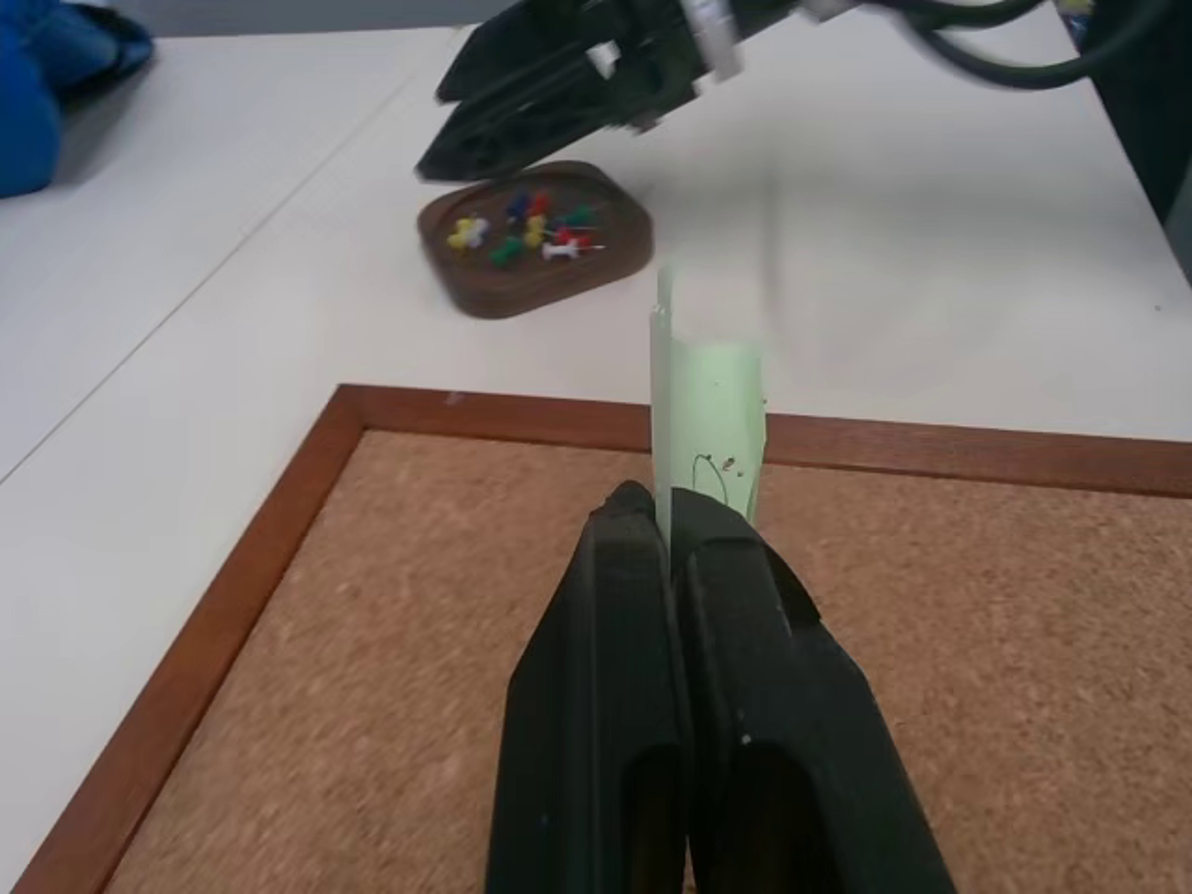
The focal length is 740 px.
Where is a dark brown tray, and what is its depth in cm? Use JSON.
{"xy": [487, 289], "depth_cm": 27.8}
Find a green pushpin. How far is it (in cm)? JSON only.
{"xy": [503, 256], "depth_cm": 29.1}
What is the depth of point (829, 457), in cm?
20.1
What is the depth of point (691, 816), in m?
0.060
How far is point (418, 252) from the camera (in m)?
0.325
